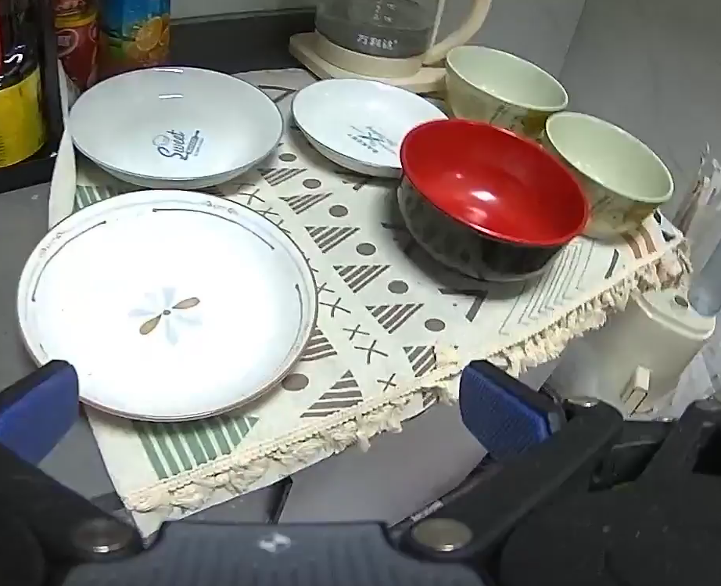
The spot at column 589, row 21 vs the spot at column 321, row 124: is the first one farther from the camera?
Yes.
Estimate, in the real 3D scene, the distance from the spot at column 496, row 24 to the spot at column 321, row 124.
About 61.2 centimeters.
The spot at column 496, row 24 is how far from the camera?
About 99.3 centimeters.
